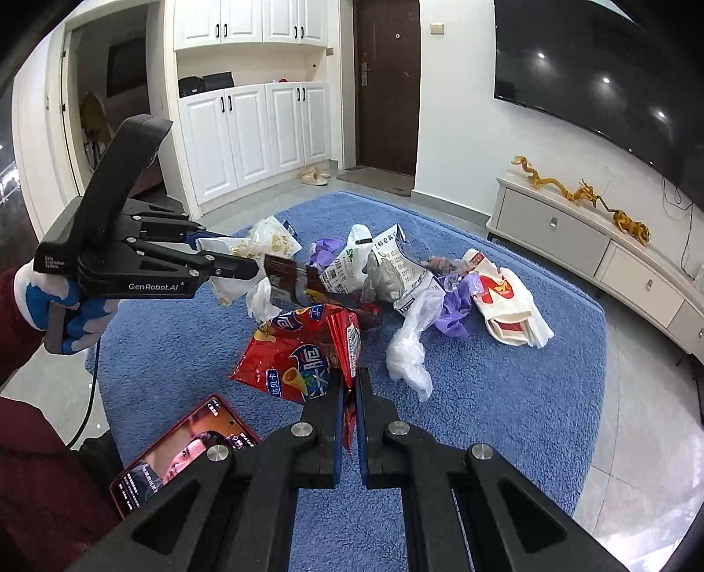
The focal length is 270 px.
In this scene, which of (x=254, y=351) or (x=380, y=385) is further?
(x=380, y=385)

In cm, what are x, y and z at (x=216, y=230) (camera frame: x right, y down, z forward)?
(-83.2, -48.4, 153.2)

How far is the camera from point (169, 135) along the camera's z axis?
4.109 feet

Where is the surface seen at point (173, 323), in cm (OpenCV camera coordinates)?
(-21.7, 2.1, 28.7)

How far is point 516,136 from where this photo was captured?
1009 millimetres

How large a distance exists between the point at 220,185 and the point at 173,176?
0.398 m

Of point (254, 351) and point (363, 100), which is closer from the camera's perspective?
point (254, 351)

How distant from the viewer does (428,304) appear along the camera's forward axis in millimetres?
244

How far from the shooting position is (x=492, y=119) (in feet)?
3.413

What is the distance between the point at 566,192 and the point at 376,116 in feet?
5.977

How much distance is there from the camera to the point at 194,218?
5.397 ft

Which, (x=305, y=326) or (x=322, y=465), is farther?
(x=305, y=326)

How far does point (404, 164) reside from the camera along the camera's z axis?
2.160 meters

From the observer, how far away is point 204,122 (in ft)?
4.321

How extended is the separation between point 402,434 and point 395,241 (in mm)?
267

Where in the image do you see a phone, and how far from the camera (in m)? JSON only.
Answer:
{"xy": [185, 453], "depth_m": 0.163}

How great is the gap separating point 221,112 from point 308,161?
0.986 m

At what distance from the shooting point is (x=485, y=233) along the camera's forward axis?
1.403 metres

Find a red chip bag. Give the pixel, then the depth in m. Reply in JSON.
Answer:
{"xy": [304, 347], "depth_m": 0.131}
